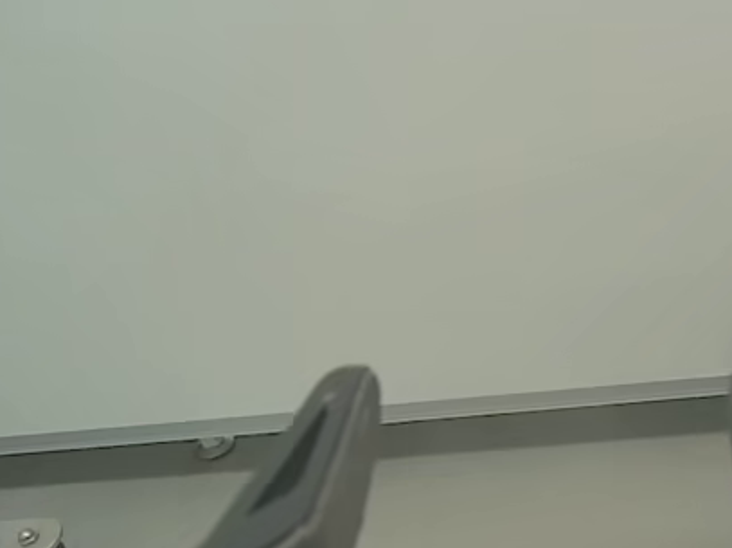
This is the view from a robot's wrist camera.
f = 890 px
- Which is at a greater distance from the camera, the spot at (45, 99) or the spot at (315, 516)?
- the spot at (45, 99)
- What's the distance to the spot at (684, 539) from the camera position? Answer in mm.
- 646 mm
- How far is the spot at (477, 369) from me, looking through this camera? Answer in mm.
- 721 mm
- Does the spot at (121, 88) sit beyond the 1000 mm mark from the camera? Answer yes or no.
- no
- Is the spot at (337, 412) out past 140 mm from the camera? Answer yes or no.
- no
